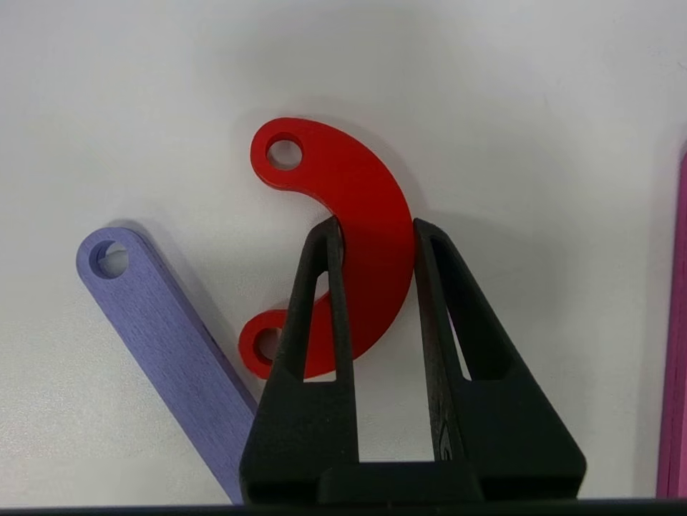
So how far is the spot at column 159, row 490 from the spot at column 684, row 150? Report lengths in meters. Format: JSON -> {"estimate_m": 0.168}
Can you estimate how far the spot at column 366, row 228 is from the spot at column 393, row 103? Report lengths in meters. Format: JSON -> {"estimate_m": 0.036}
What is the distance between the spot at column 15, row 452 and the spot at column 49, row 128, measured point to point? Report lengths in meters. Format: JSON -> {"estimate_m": 0.089}
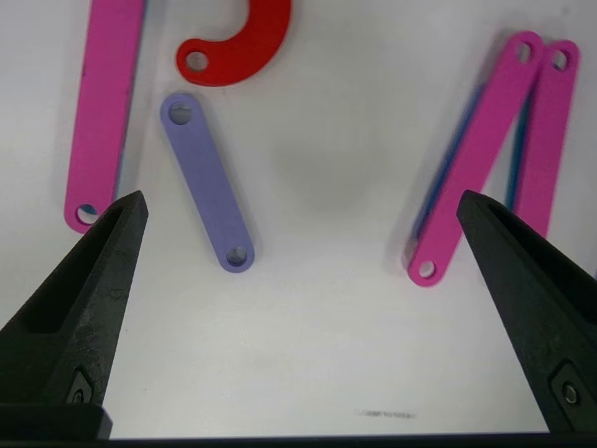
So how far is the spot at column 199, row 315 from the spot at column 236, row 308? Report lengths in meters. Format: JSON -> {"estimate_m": 0.019}
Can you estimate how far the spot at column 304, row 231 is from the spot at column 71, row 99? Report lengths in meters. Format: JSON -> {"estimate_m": 0.123}
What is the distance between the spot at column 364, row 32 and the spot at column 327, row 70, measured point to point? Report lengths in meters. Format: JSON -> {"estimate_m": 0.024}
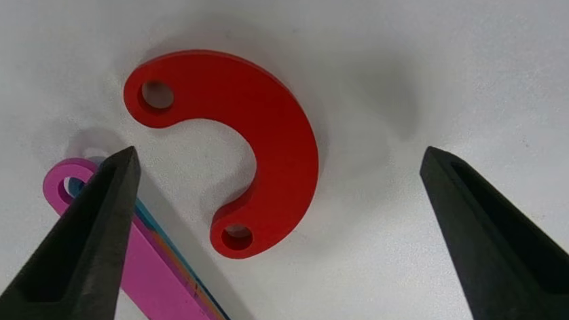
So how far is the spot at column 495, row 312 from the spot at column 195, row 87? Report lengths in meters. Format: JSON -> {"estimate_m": 0.090}
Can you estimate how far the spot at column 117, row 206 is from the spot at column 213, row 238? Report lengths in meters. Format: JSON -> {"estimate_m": 0.047}
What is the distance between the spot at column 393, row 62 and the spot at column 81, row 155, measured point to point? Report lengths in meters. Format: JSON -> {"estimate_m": 0.097}
